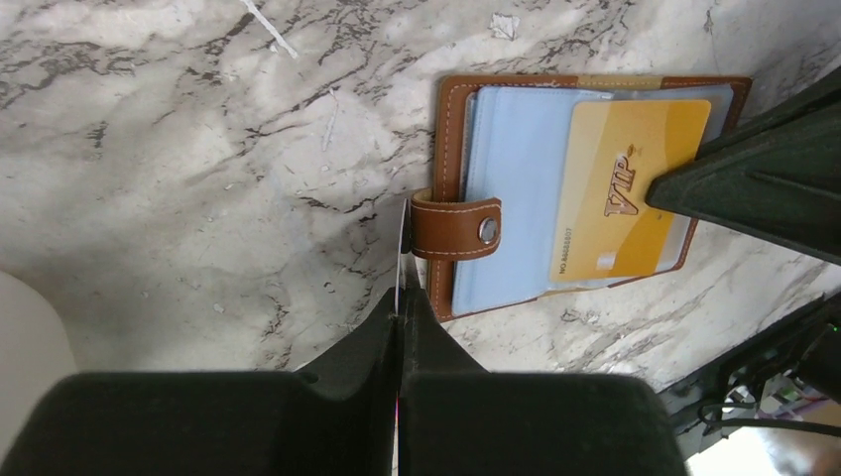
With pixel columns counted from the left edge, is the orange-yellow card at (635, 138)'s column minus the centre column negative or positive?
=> positive
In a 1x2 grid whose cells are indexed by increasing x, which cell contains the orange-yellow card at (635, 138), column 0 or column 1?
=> column 1
